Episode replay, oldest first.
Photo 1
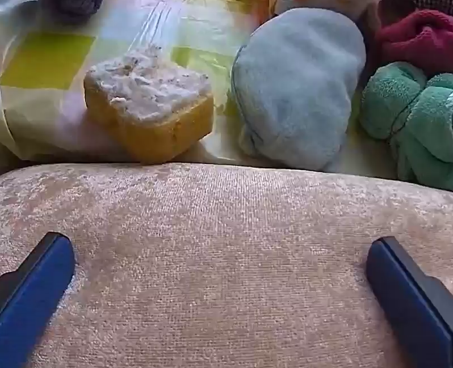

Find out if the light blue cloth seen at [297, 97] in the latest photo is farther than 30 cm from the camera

no

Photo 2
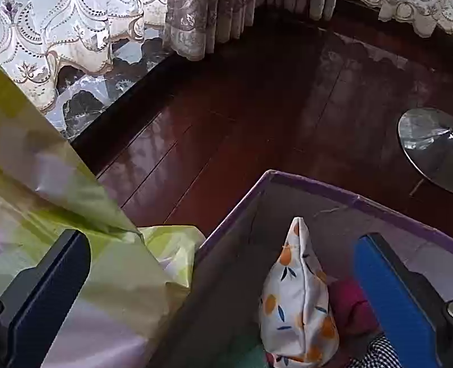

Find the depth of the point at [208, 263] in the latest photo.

~24.6 cm

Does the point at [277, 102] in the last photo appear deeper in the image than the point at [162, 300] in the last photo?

yes

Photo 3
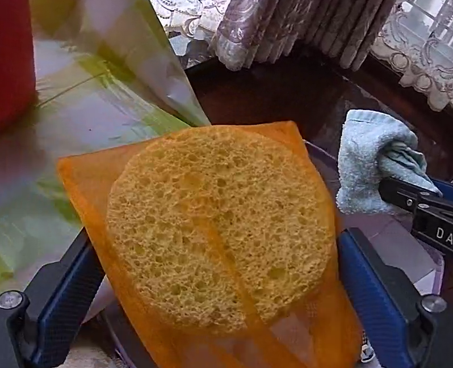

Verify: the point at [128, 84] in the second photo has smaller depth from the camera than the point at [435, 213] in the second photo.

no

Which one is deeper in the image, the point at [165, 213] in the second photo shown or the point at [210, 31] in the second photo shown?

the point at [210, 31] in the second photo shown

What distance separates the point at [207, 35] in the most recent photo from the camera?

~135.9 cm

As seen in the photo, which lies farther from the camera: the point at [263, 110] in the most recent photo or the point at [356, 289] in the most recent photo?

the point at [263, 110] in the most recent photo

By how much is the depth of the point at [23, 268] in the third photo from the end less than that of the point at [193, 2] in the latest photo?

106.6 cm

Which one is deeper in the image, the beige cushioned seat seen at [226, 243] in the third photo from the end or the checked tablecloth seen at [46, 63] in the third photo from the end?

the checked tablecloth

